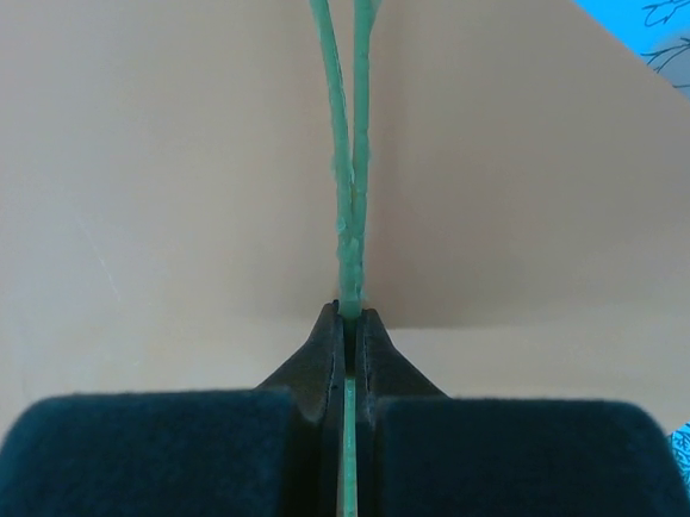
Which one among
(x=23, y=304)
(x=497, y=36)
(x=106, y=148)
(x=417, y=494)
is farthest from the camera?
(x=23, y=304)

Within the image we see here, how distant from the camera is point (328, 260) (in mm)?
146

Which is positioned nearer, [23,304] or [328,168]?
[328,168]

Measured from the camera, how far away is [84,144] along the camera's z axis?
145 mm

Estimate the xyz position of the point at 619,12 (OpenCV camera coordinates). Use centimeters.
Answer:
(7.1, -6.3, 11.7)

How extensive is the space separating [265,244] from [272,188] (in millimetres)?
18

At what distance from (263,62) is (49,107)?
68 mm

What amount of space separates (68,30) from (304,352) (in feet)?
0.378

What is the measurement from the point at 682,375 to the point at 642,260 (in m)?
0.042

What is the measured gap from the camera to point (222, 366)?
0.531ft

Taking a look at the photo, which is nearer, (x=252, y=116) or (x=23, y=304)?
(x=252, y=116)

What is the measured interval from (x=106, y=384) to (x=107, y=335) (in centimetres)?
2.0

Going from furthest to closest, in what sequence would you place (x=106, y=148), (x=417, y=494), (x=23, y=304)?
(x=23, y=304), (x=106, y=148), (x=417, y=494)

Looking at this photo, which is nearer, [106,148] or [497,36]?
[497,36]

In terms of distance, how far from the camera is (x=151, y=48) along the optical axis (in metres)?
0.134

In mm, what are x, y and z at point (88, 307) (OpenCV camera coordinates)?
(-87, 17, 161)

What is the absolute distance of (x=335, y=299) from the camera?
150 millimetres

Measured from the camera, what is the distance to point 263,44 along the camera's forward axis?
13.0cm

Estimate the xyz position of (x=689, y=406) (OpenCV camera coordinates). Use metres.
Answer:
(0.110, 0.047, 0.145)

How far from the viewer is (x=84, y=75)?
138mm

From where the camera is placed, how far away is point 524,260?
0.138m

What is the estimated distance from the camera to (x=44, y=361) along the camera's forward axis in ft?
0.558

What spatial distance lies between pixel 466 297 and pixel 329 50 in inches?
3.24
